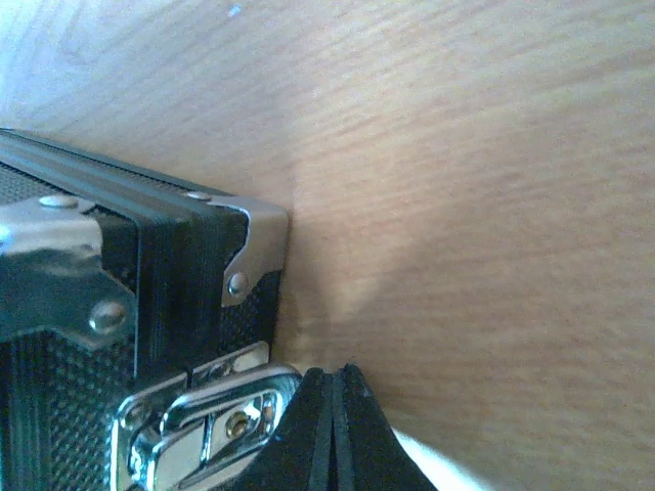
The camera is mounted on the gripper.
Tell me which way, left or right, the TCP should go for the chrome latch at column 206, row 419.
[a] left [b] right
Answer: [a] left
